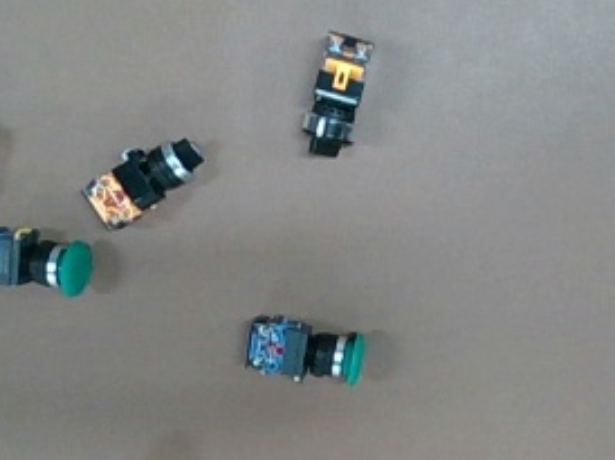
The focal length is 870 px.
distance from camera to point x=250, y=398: 63.0 cm.
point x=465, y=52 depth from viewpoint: 58.3 cm.
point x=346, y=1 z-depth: 58.6 cm.
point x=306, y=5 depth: 58.9 cm.
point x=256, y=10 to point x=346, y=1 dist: 5.8 cm.
